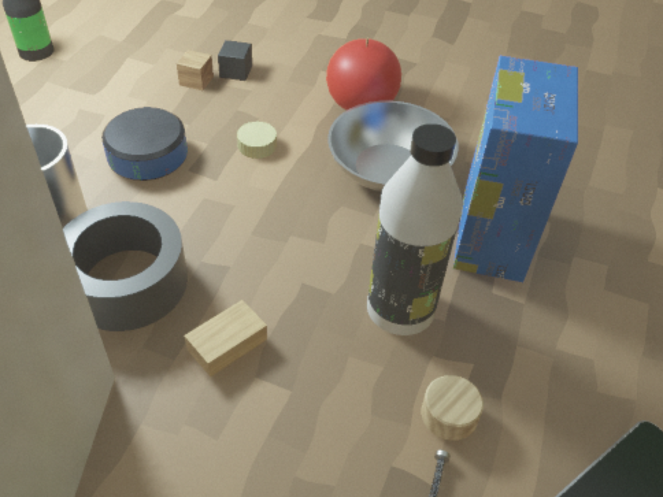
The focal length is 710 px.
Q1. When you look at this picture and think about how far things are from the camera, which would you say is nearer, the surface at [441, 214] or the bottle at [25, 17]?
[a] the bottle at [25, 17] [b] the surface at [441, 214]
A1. [b] the surface at [441, 214]

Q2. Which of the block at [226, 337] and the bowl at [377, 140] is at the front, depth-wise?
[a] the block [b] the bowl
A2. [a] the block

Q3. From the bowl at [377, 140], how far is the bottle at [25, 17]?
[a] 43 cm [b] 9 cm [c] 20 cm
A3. [a] 43 cm

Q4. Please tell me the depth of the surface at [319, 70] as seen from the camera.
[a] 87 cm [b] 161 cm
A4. [a] 87 cm

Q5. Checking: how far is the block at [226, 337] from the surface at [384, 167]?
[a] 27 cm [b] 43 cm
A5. [a] 27 cm

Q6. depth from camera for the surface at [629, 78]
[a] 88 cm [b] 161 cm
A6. [a] 88 cm

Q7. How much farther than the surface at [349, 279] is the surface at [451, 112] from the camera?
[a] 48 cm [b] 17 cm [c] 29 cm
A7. [b] 17 cm

